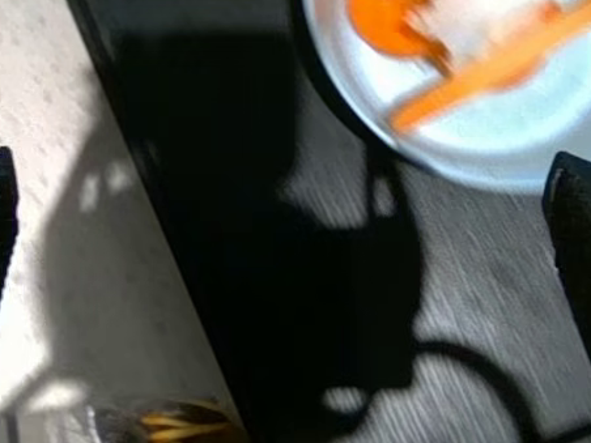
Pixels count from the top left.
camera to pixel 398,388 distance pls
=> Around 28.9cm.
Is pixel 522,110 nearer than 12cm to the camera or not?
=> No.
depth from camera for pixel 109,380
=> Around 29.0cm.
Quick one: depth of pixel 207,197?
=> Around 28.9cm.
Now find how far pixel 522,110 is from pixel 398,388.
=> Around 10.0cm.
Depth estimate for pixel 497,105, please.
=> Around 28.2cm.
